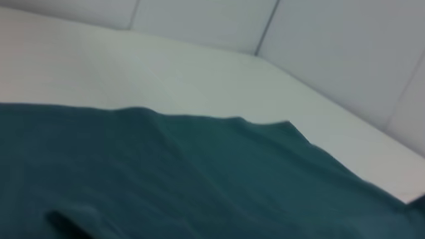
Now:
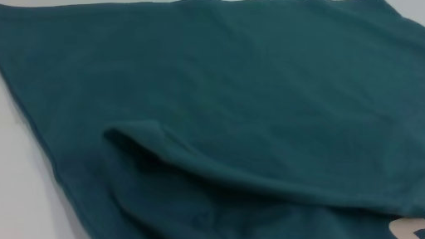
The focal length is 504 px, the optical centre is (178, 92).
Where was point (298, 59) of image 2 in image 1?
[220, 169]
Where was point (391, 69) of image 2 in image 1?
[298, 186]
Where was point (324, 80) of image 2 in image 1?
[241, 190]
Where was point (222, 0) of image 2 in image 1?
[158, 112]
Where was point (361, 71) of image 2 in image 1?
[272, 185]
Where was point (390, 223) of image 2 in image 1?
out of view
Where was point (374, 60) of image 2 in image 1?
[284, 177]
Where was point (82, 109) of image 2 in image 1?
[24, 195]
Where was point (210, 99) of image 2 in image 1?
[140, 197]
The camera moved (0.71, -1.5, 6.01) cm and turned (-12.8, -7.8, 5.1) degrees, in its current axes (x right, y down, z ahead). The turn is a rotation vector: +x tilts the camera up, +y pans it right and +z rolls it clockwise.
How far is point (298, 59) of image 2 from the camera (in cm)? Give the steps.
Match in image 1: (220, 169)
Lens distortion: small
Corrected for the turn = (220, 169) rotated by (12.8, 7.8, -5.1) degrees = (292, 49)
Parallax in y = 49 − 59 = -10 px
Pixels from centre = 49 − 92 = -43 px
Depth = (focal length × move down − pixels from centre × move ahead) / parallax = (504 × (-1.5) − (-43) × 6.01) / (-10) = (-756 − (-258.43)) / (-10) = -497.57 / (-10) = 49.8 cm
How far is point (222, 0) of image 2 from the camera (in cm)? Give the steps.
Match in image 1: (158, 112)
Lens distortion: small
Corrected for the turn = (158, 112) rotated by (12.8, 7.8, -5.1) degrees = (224, -3)
Parallax in y = -3 − 0 = -3 px, too small to triangulate
Depth ≈ 60.5 cm
